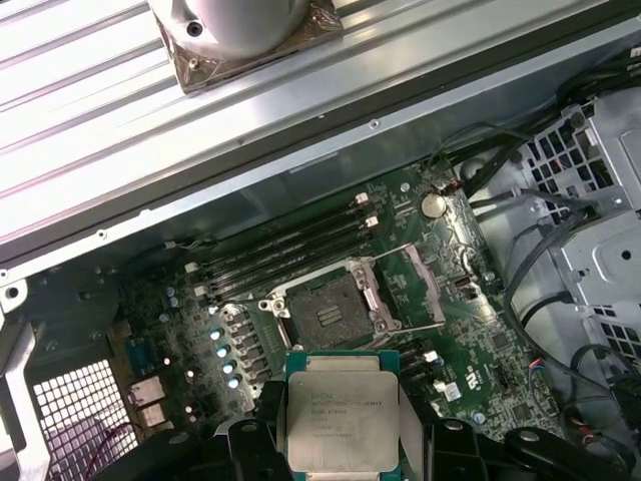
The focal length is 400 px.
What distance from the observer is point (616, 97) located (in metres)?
0.254

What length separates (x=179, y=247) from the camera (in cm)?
30.5

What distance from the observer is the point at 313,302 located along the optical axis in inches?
12.79

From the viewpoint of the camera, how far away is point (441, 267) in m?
0.328

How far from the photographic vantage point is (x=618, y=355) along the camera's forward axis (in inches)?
12.21

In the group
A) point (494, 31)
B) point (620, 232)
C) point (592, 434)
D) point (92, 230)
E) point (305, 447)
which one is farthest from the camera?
point (494, 31)

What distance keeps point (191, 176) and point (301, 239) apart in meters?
0.155

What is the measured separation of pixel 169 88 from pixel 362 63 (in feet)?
0.594

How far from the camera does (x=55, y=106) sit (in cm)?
36.9

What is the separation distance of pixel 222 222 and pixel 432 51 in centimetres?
24.7

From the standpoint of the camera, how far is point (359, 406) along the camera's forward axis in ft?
0.498

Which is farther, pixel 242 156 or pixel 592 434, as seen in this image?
pixel 592 434

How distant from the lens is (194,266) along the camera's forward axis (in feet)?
1.036

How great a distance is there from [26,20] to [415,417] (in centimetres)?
47.8

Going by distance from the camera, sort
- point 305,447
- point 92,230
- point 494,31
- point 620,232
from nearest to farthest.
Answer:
point 305,447 < point 92,230 < point 620,232 < point 494,31

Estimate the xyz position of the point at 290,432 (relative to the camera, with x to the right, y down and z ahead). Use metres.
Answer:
(-0.010, 0.072, 0.151)

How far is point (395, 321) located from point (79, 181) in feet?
1.015

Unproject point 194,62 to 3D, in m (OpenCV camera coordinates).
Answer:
(-0.112, -0.166, 0.360)

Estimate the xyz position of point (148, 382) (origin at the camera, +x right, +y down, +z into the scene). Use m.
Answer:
(-0.127, 0.103, 0.297)

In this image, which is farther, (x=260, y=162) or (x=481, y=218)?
(x=481, y=218)

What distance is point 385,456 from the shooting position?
151mm

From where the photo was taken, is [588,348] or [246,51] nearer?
[588,348]

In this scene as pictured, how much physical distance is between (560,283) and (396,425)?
10.22 inches
